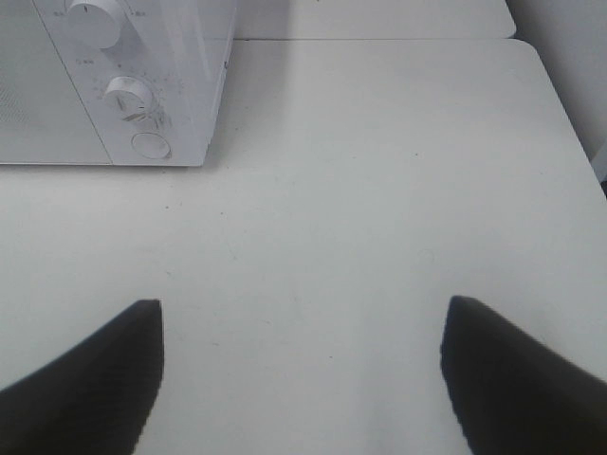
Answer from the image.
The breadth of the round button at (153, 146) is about 35 mm.
